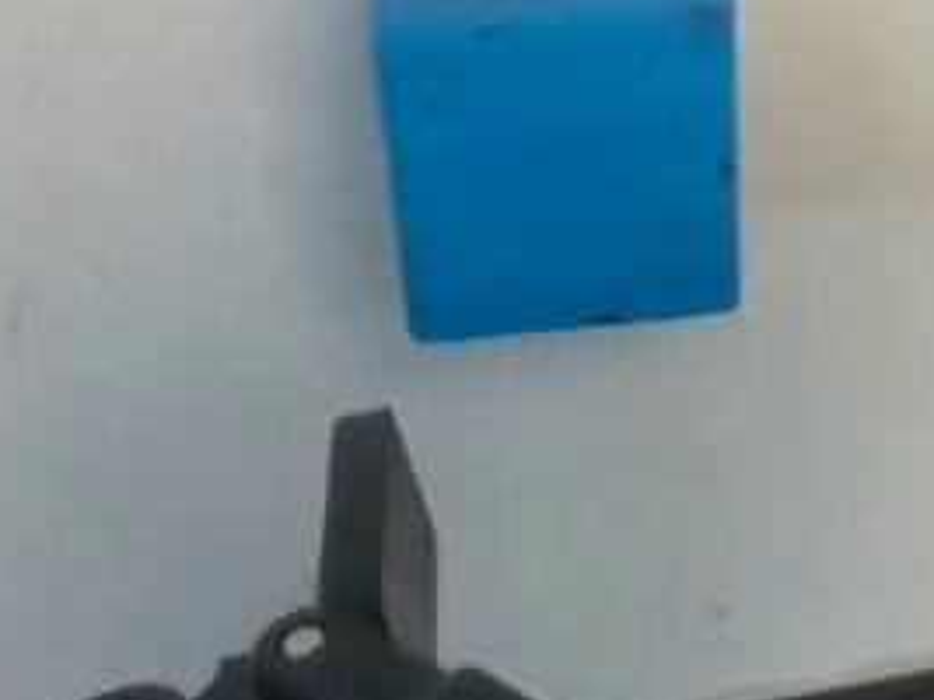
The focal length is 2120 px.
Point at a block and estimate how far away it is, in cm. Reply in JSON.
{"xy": [554, 26], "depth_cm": 28.9}
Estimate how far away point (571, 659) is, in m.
0.421
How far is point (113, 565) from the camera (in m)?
0.403
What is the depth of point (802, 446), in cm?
39.1
